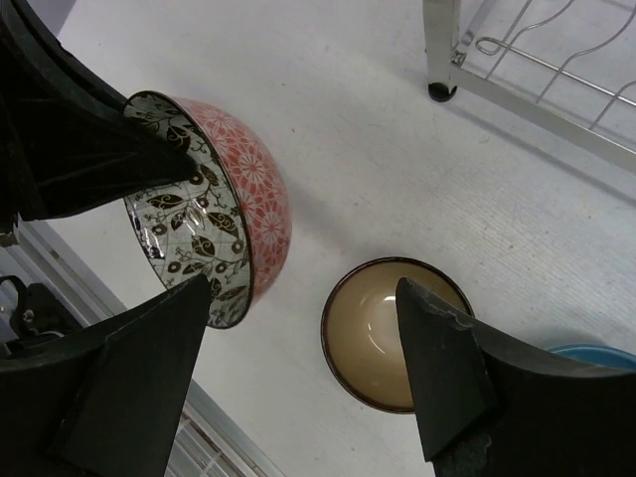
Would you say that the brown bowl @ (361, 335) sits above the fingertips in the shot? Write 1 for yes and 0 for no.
0.
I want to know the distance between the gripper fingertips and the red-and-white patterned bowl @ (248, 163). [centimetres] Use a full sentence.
From the end effector fingertips to the red-and-white patterned bowl @ (248, 163) it is 5.5 cm.
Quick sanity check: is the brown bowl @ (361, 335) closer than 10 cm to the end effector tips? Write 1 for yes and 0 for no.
0
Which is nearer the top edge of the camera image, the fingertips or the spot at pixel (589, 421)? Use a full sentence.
The fingertips are nearer the top of the camera image than the spot at pixel (589, 421).
